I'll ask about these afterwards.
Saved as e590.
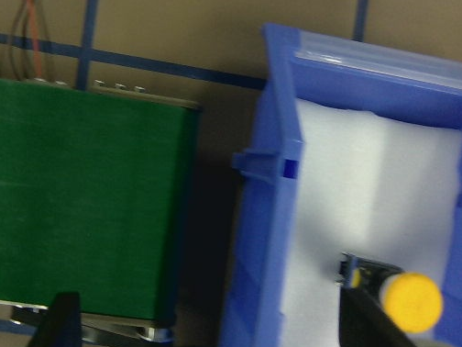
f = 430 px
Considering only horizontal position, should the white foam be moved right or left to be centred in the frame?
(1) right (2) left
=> 2
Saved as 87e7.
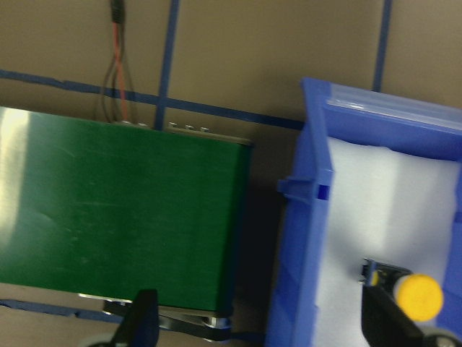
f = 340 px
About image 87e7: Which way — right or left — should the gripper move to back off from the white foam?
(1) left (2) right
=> 1
